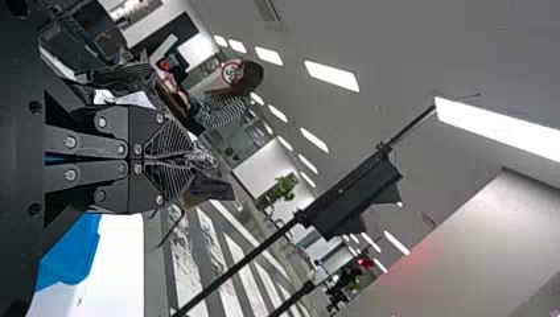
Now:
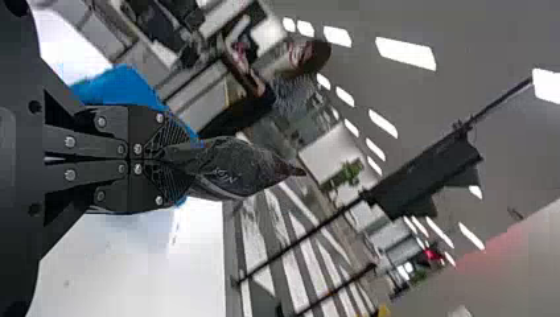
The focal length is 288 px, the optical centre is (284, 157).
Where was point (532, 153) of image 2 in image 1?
[439, 168]
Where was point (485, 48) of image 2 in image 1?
[399, 76]
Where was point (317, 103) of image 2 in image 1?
[251, 118]
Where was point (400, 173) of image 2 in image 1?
[332, 194]
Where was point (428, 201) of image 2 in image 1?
[358, 219]
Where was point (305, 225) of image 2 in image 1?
[242, 244]
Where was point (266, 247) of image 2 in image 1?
[200, 277]
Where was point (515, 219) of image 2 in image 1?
[429, 225]
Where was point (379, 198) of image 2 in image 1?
[314, 220]
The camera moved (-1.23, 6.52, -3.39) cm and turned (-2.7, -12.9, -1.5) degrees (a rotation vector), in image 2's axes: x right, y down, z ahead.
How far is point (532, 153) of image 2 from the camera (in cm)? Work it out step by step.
Match in image 1: (439, 168)
Lens distortion: small
With the camera's turn undone = (439, 168) rotated by (2.7, 12.9, 1.5) degrees = (536, 161)
Parallax in y = 161 − 153 = 8 px, too small to triangulate
Estimated depth ≈ 271.5 cm
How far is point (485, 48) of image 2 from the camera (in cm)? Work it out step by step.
Match in image 1: (399, 76)
Lens distortion: small
With the camera's turn undone = (399, 76) rotated by (2.7, 12.9, 1.5) degrees = (489, 54)
Parallax in y = 54 − 48 = 6 px, too small to triangulate
Estimated depth ≈ 242.9 cm
